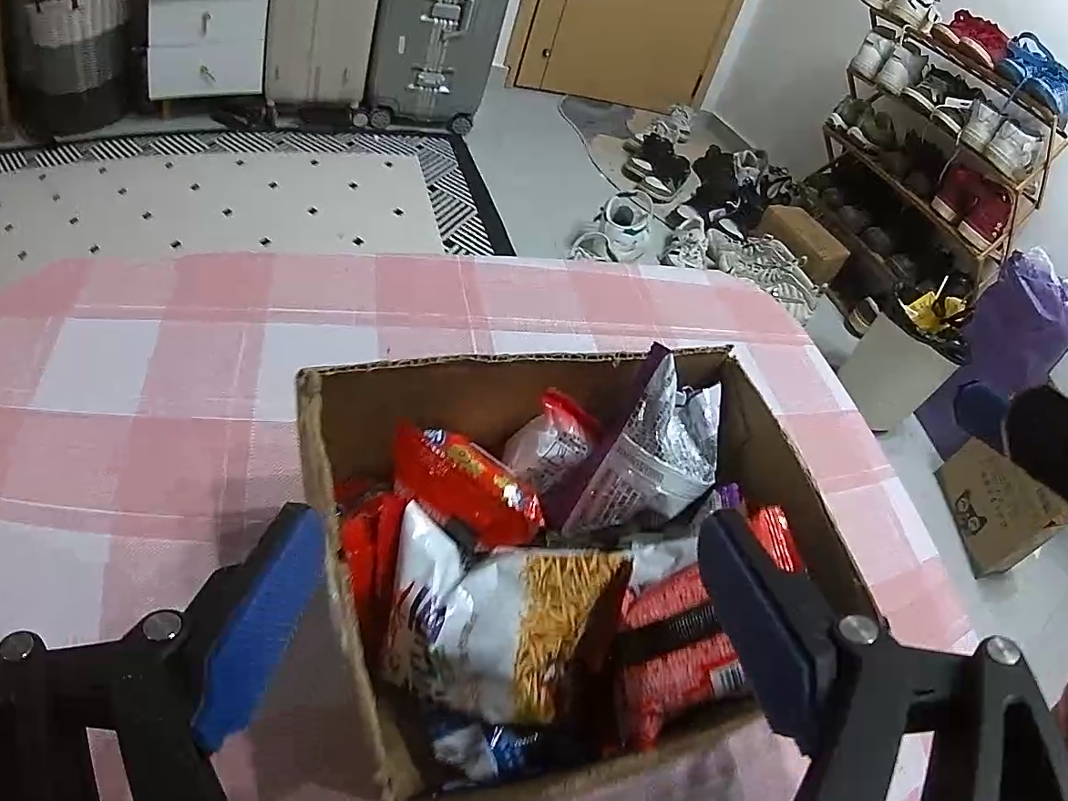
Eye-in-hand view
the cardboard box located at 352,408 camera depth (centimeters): 21.3
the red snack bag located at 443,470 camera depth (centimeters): 21.0
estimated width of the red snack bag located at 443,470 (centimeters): 3.3
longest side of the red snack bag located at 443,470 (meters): 0.066
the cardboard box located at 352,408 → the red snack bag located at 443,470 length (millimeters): 43
